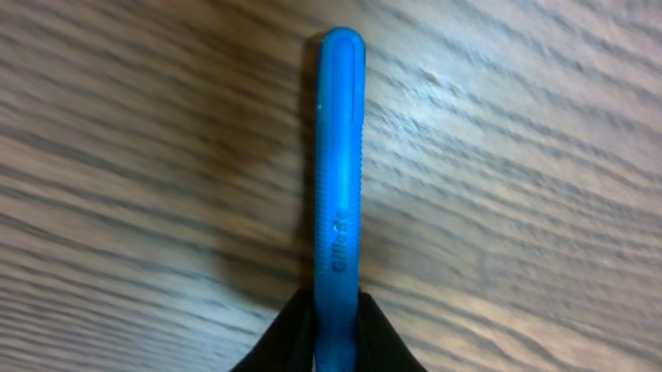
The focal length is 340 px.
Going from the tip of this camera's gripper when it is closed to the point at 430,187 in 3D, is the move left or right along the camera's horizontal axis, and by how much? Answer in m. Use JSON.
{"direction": "right", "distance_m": 0.028}

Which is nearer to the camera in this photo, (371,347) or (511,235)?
(371,347)

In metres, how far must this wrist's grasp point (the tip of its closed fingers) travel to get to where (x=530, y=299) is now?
0.06

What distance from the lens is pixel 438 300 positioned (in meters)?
0.10

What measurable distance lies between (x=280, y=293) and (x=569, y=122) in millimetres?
92

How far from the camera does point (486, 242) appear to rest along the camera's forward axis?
9.6 centimetres

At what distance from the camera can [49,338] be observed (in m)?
0.10

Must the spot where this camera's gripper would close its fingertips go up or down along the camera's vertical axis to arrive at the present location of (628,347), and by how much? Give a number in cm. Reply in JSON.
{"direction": "down", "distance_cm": 2.0}

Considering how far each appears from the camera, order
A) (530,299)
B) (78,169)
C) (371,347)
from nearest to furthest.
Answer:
1. (371,347)
2. (78,169)
3. (530,299)

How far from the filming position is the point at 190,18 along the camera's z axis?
75 mm

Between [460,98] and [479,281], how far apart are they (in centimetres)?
5.4

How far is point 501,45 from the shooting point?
82 mm

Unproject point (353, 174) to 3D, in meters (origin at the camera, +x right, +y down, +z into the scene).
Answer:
(0.005, -0.003, 0.076)

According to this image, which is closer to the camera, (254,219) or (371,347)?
(371,347)

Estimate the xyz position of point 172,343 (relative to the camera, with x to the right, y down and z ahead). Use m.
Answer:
(-0.047, 0.046, 0.098)

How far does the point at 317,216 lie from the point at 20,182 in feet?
0.24

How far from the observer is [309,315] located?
0.08 meters

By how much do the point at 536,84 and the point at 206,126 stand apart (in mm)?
84

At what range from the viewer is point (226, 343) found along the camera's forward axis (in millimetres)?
99

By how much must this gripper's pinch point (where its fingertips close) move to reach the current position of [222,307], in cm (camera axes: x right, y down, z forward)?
(-3.0, 0.1, 0.1)

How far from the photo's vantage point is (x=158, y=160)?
3.28 inches

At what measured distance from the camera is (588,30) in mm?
82

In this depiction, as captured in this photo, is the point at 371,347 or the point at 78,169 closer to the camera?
the point at 371,347

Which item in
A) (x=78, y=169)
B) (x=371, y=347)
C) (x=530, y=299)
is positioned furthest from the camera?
(x=530, y=299)

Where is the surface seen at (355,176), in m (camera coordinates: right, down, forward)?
(0.005, -0.003, 0.077)

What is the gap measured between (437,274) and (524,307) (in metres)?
0.03

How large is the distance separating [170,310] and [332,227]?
5.6cm
